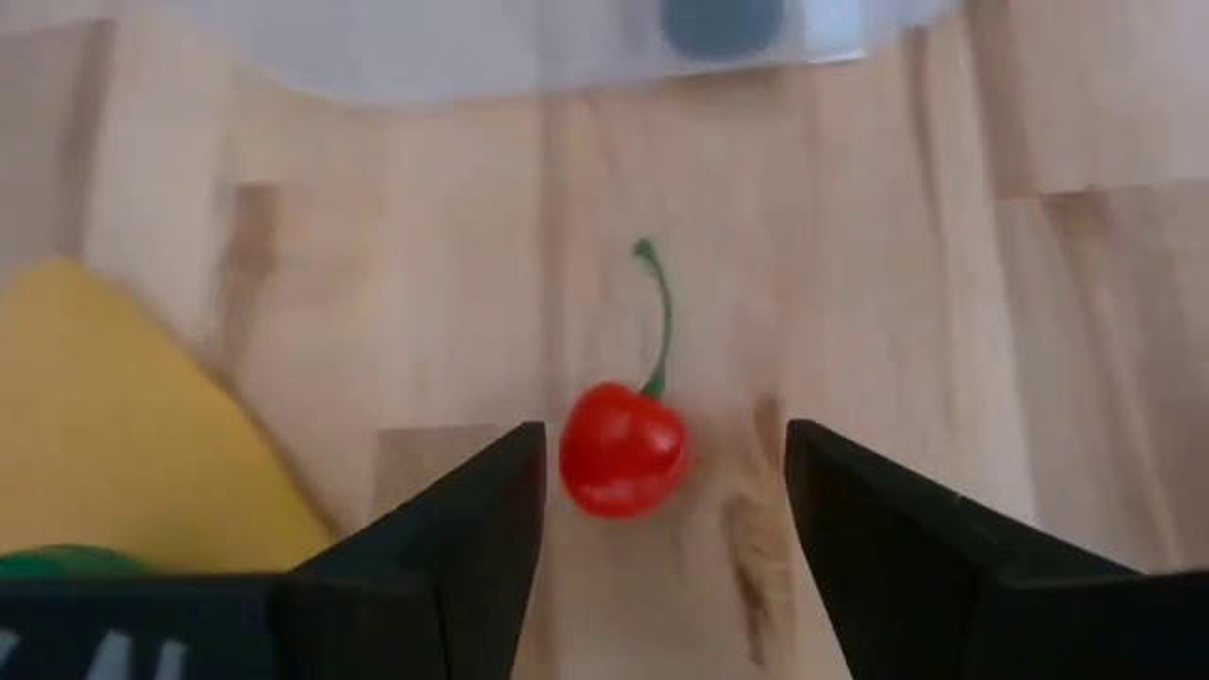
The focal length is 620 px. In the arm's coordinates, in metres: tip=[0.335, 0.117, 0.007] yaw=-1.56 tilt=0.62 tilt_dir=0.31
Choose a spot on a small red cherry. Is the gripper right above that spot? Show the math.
Small red cherry: pixel (624, 450)
Where the gripper would land: (675, 448)
Error right in the picture ≈ -0.009 m
Error up in the picture ≈ -0.001 m
Picture right, in the arm's axes = (cos(yaw), sin(yaw)) = (cos(-1.56), sin(-1.56)) = (0.011, -1.000)
Picture up, in the arm's axes = (-sin(yaw), cos(yaw)) = (1.000, 0.011)
Move = error right × picture right + error up × picture up = -0.009 × (0.011, -1.000) + (-0.001) × (1.000, 0.011) = (-0.001, 0.009) m
Target = tip + move = (0.335, 0.117) + (-0.001, 0.009) = (0.334, 0.126) m
Length of the move = √((-0.001)² + 0.009²) = 0.009 m
Lined up (within 0.02 m)? 0.009 < 0.02, so yes
